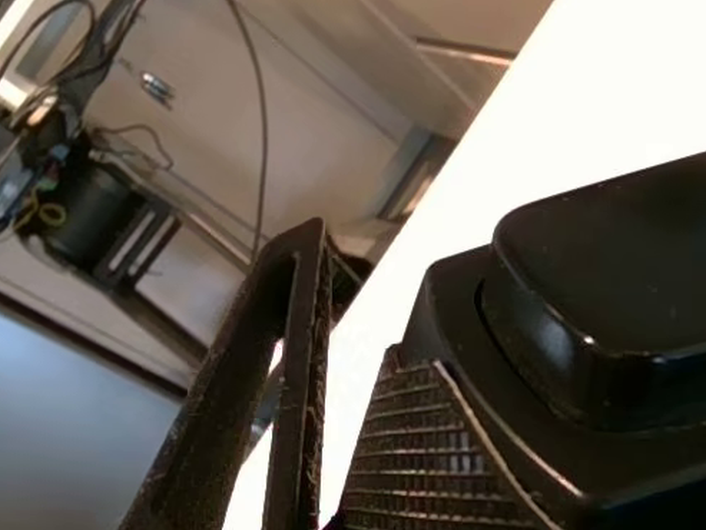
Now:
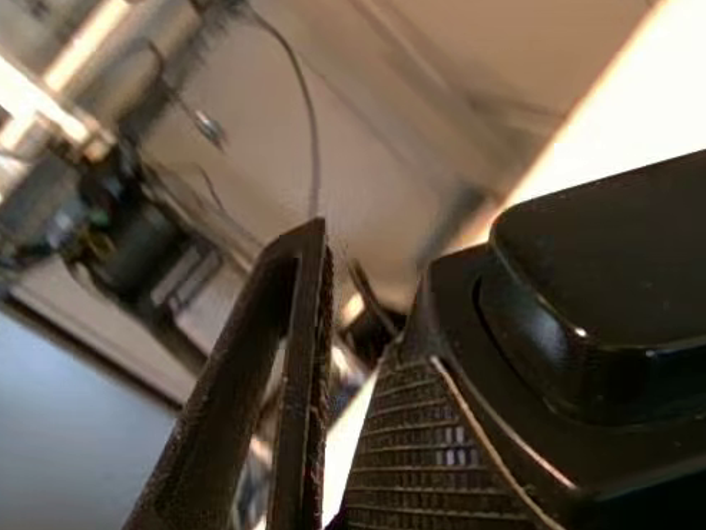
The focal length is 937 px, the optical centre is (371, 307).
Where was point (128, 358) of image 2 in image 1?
[91, 329]
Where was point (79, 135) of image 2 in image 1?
[17, 100]
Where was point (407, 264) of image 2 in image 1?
[365, 217]
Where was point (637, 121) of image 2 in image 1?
[587, 32]
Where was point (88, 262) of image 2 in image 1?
[40, 233]
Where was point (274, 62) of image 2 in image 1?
[216, 17]
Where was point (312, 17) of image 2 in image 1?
out of view
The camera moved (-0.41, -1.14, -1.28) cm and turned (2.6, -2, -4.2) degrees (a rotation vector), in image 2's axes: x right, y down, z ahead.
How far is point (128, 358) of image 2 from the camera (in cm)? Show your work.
In image 1: (91, 329)
Lens distortion: small
Corrected for the turn = (91, 329) rotated by (-2.6, 2, 4.2) degrees = (123, 352)
Parallax in y = 352 − 358 = -6 px, too small to triangulate
Depth by eye ≈ 160.9 cm
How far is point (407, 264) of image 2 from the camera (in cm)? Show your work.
In image 1: (365, 217)
Lens distortion: small
Corrected for the turn = (365, 217) rotated by (-2.6, 2, 4.2) degrees = (403, 261)
Parallax in x = 403 − 407 = -4 px, too small to triangulate
Depth by eye ≈ 172.2 cm
